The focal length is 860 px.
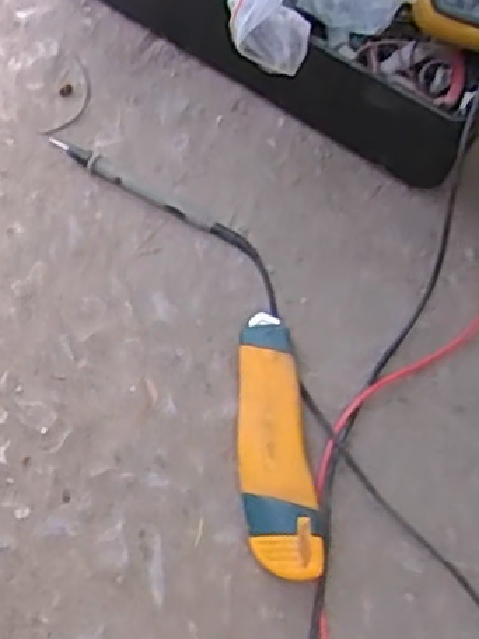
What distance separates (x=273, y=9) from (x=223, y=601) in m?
0.34

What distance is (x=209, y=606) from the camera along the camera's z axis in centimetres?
47.3

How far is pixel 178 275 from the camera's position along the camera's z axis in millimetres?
554

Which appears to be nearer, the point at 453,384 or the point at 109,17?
the point at 453,384

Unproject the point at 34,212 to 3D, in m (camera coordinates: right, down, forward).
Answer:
(-0.139, -0.073, 0.564)

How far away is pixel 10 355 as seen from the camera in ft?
1.71

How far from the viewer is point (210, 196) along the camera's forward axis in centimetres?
56.7

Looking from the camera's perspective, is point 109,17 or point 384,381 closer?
point 384,381

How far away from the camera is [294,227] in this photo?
0.57m

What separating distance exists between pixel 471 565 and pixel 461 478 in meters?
0.05

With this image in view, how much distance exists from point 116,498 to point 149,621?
6.9 centimetres

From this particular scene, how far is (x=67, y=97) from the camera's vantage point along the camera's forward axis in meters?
0.60

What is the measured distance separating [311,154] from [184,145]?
0.287ft

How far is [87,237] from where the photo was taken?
0.56 meters

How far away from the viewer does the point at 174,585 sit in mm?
477

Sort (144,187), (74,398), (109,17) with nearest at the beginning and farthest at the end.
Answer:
(74,398) → (144,187) → (109,17)

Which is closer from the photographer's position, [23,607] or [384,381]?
[23,607]

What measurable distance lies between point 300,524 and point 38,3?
16.96 inches

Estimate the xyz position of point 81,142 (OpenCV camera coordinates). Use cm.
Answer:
(-11.0, -12.3, 58.2)

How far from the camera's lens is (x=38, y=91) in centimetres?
60.4

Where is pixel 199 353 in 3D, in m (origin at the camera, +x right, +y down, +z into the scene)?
(-0.026, 0.021, 0.531)

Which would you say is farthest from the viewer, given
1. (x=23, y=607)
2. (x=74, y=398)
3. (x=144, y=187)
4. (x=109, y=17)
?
(x=109, y=17)

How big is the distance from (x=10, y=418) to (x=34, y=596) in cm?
10.3
